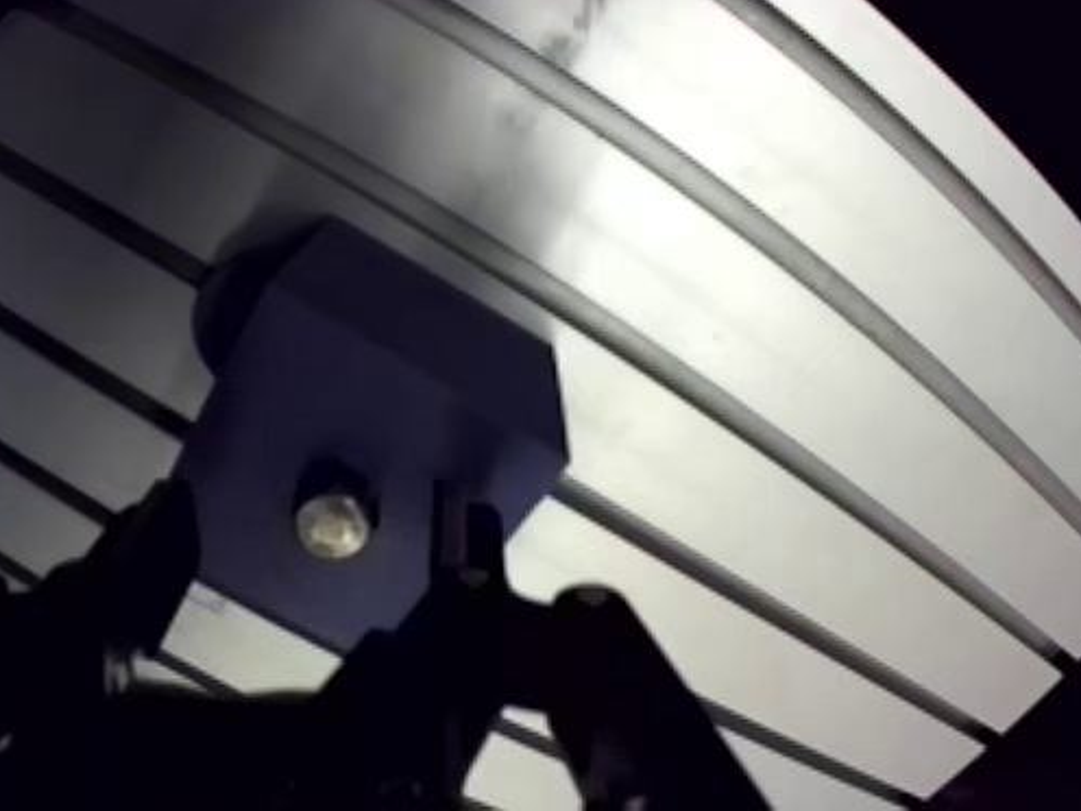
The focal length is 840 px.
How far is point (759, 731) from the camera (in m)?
0.31
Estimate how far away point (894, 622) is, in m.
0.28
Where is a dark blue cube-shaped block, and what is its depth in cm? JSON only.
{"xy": [384, 380], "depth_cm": 17.1}
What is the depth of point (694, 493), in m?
0.26
